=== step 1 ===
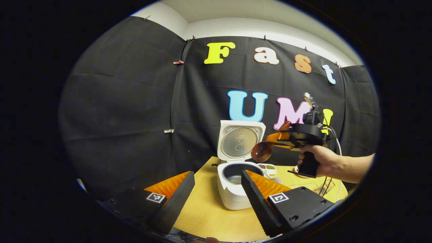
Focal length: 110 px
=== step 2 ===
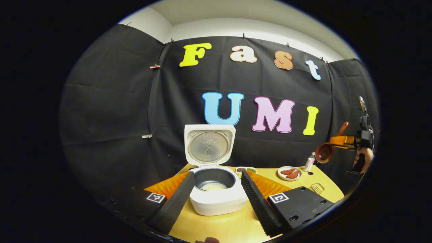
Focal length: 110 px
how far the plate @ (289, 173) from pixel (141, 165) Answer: 48.3 inches
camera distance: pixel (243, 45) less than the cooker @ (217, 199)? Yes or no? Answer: no
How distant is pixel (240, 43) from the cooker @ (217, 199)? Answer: 49.7 inches
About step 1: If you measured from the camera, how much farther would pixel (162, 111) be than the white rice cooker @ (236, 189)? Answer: 20.5 inches
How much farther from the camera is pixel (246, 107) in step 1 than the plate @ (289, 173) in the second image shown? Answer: 10.7 inches
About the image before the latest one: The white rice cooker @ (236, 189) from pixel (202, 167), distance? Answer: 18.3 inches
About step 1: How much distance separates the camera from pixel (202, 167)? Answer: 28.7 inches
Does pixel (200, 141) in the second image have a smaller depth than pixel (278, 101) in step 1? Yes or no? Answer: yes
